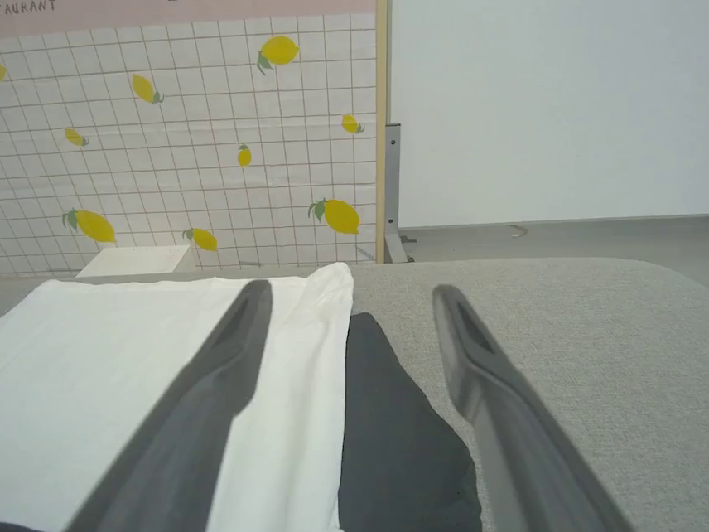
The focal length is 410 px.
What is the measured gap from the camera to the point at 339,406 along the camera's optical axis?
0.936 ft

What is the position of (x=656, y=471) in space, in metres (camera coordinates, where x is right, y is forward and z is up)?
(0.182, 0.251, -0.123)

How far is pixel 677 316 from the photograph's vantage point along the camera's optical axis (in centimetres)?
38.6

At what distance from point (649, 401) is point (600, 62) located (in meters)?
0.94

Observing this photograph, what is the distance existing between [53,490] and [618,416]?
367mm

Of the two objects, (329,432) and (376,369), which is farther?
(376,369)

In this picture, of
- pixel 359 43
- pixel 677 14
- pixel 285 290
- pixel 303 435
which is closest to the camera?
pixel 303 435

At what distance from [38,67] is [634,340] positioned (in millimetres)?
1071

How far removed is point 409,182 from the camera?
1101 mm

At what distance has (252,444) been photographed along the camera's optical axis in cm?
26.5

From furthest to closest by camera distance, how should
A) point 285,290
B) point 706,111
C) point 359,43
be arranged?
1. point 706,111
2. point 359,43
3. point 285,290

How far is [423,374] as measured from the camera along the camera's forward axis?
31.7 cm

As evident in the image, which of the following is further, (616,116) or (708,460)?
(616,116)

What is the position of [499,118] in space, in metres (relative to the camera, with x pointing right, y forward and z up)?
(0.358, 1.015, 0.365)

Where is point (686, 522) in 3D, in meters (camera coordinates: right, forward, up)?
(0.181, 0.226, -0.140)

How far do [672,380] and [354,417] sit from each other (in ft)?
0.80

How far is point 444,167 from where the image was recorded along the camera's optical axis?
108.0 centimetres

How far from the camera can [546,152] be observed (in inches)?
41.96

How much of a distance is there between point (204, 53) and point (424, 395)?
0.78 meters

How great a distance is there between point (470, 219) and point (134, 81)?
34.95 inches

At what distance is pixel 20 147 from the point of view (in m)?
0.85

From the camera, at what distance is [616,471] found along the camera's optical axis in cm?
25.1

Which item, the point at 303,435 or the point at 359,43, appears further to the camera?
the point at 359,43
